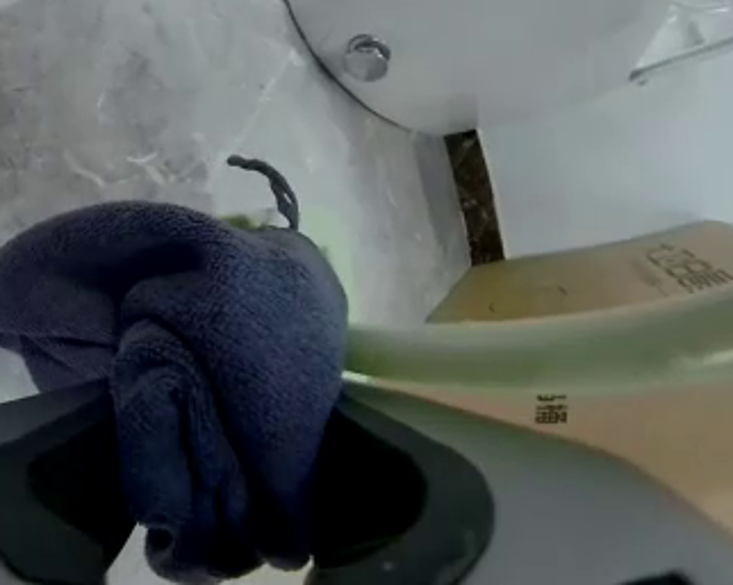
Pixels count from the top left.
The z-distance from the camera to the dark blue cloth at (183, 351) is 66mm.
From where the picture was taken, point (374, 174) is about 489mm away.
Along the optical axis, point (326, 151) is offset behind point (146, 96) by 208mm.
Between the dark blue cloth at (183, 351) and point (388, 410), the distance is 48mm.
In the real scene, point (481, 151) and point (101, 44) are separated by 982mm, point to point.
Along the camera's viewing axis, point (101, 44) is 133mm out.
Of point (388, 410) and point (481, 151), the camera is farther from point (481, 151).
